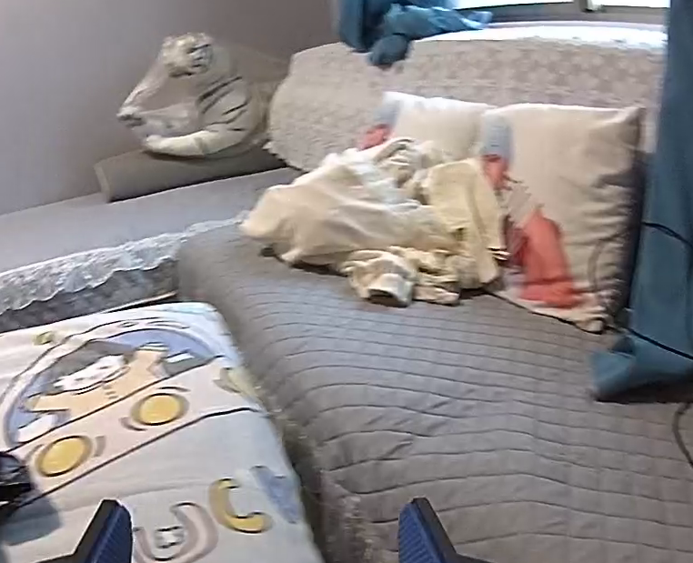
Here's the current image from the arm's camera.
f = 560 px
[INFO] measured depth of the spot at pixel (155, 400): 45.6 centimetres
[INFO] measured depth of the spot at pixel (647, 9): 127.2 centimetres
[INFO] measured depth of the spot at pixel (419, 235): 101.3 centimetres
